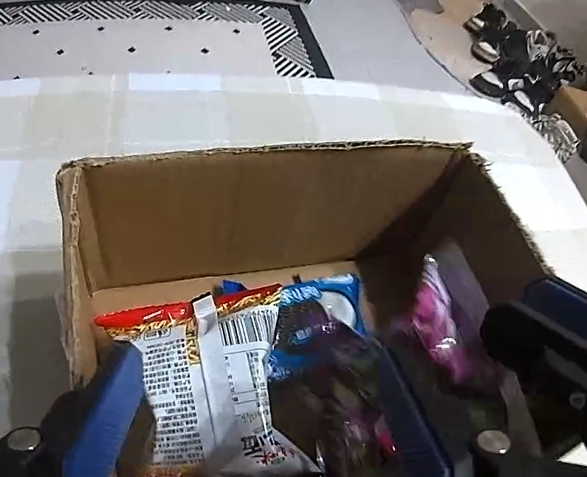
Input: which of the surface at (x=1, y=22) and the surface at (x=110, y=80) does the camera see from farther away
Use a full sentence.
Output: Between the surface at (x=1, y=22) and the surface at (x=110, y=80), the more distant from the lens is the surface at (x=1, y=22).
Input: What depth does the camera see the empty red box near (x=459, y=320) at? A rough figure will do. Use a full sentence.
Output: No empty red box in view, so I can't say.
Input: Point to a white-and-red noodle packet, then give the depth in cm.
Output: (x=199, y=397), 18 centimetres
